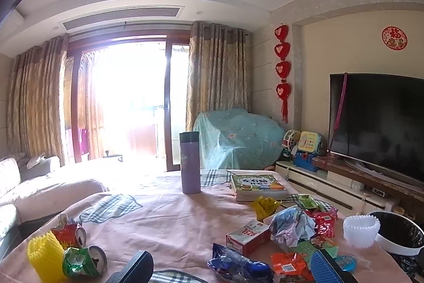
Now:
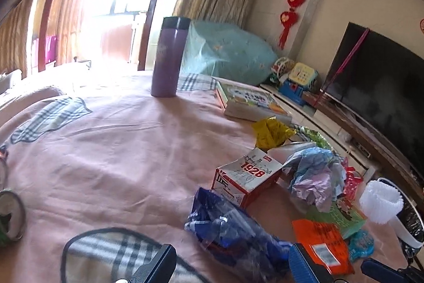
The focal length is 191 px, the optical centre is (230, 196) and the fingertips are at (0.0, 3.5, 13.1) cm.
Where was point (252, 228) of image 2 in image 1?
[239, 257]
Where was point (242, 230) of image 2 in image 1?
[233, 259]
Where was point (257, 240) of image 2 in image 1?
[241, 262]
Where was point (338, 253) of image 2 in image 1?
[298, 266]
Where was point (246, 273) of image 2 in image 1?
[238, 280]
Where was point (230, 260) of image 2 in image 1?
[230, 276]
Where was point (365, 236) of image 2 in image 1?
[343, 259]
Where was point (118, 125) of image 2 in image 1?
[163, 215]
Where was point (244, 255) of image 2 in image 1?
[236, 272]
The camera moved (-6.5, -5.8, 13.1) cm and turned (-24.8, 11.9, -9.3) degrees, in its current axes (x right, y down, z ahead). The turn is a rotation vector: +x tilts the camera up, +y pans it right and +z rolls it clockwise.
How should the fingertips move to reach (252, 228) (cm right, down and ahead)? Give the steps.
In image 1: (239, 257)
Lens distortion: small
Without the rotation = (239, 257) rotated by (24.8, -11.9, 9.3) degrees = (196, 170)
Parallax in y = 170 - 228 = -58 px
Pixels from centre = 170 - 196 = -26 px
Depth = (focal length * move down - pixels from centre * move ahead) / parallax = (191 * (-5.8) - (-26) * 13.1) / (-58) = (-1107.8 - (-340.6)) / (-58) = -767.2 / (-58) = 13.2 cm
Right of the camera = (x - centre x) * depth / focal length = (252 - 230) * 13.2 / 191 = 1.5 cm
Down from the camera = (y - centre y) * depth / focal length = (228 - 196) * 13.2 / 191 = 2.2 cm
Offset = (right, down, depth) - fingertips = (1.5, 2.2, 13.2) - (0.0, 3.5, 13.1) = (1.5, -1.3, 0.1) cm
Would closing now pinch that exact spot? maybe
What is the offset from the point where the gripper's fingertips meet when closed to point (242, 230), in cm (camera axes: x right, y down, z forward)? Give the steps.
In image 1: (233, 259)
Lens distortion: small
Without the rotation = (233, 259) rotated by (24.8, -11.9, 9.3) degrees = (190, 171)
Parallax in y = 171 - 230 = -59 px
Pixels from centre = 171 - 196 = -25 px
Depth = (focal length * move down - pixels from centre * move ahead) / parallax = (191 * (-5.8) - (-25) * 13.1) / (-59) = (-1107.8 - (-327.5)) / (-59) = -780.3 / (-59) = 13.2 cm
Right of the camera = (x - centre x) * depth / focal length = (242 - 230) * 13.2 / 191 = 0.8 cm
Down from the camera = (y - centre y) * depth / focal length = (230 - 196) * 13.2 / 191 = 2.3 cm
Offset = (right, down, depth) - fingertips = (0.8, 2.3, 13.2) - (0.0, 3.5, 13.1) = (0.8, -1.2, 0.1) cm
Would closing now pinch that exact spot? maybe
